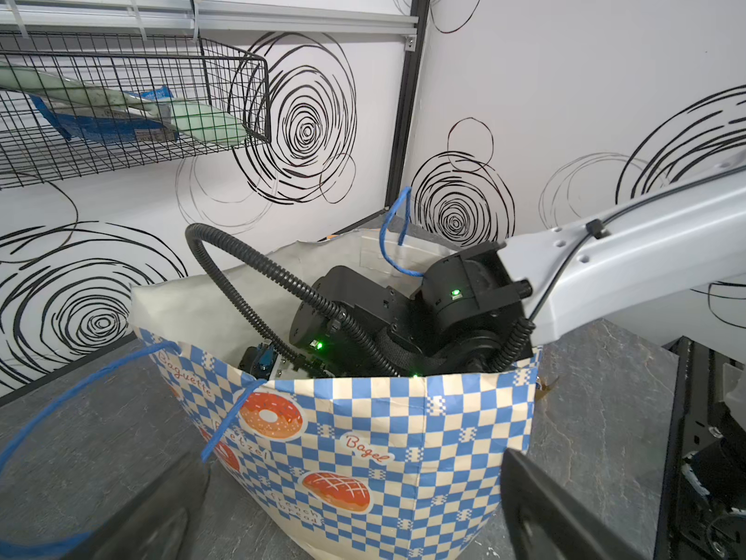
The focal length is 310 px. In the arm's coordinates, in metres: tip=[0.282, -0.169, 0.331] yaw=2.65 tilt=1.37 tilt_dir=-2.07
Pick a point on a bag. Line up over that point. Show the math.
Bag: pixel (364, 459)
Where the gripper would land: below the image
Gap right in the image ≈ 0.014 m
Gap up in the image ≈ 0.048 m
Image right, in the arm's axes = (cos(yaw), sin(yaw)) = (cos(2.65), sin(2.65)) = (-0.882, 0.472)
Image up, in the arm's axes = (-sin(yaw), cos(yaw)) = (-0.472, -0.882)
Move = gap right * image right + gap up * image up = 0.014 * (-0.882, 0.472) + 0.048 * (-0.472, -0.882) = (-0.035, -0.036) m
New position = tip + move = (0.282, -0.169) + (-0.035, -0.036) = (0.247, -0.205) m
Length of the move = sqrt((-0.035)^2 + (-0.036)^2) = 0.050 m
Already lined up (within 0.02 m)? 0.050 >= 0.02, so no
